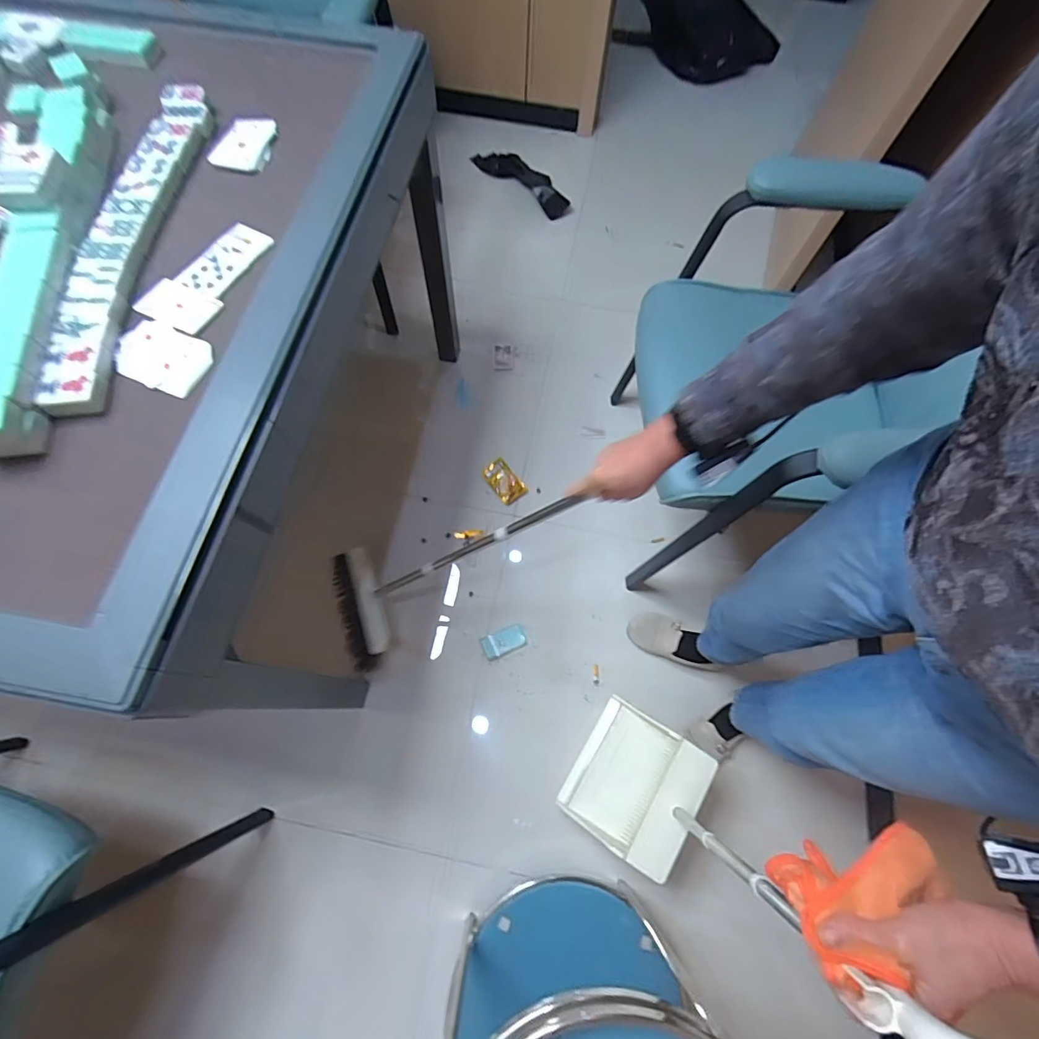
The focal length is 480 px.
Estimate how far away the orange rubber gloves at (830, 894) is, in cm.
41.1
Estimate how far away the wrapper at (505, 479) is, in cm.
141.4
